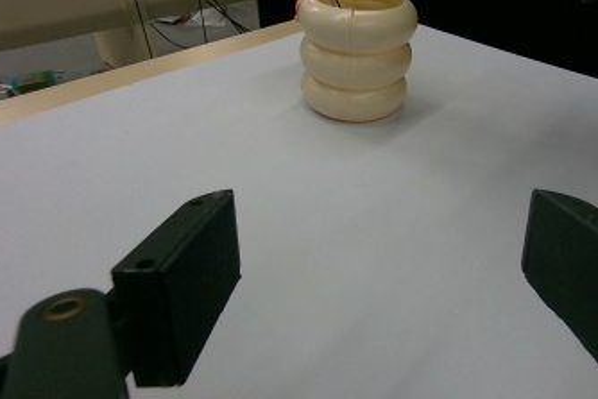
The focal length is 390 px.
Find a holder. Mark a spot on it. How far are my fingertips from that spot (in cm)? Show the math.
Where the fingertips would meet: at (384, 210), depth ~ 11.4 cm
Holder: at (357, 54), depth ~ 31.8 cm
Forward = object depth - fingertip depth = 31.8 - 11.4 = 20.4 cm
Right of the fingertips ~ -0.5 cm
Down from the fingertips ~ -11.4 cm
Total distance = sqrt(forward**2 + right**2 + down**2) = sqrt(20.4**2 + (-0.5)**2 + (-11.4)**2) = 23.4 cm
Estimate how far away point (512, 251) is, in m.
0.254
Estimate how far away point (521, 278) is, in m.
0.238
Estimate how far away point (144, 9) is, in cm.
145.7
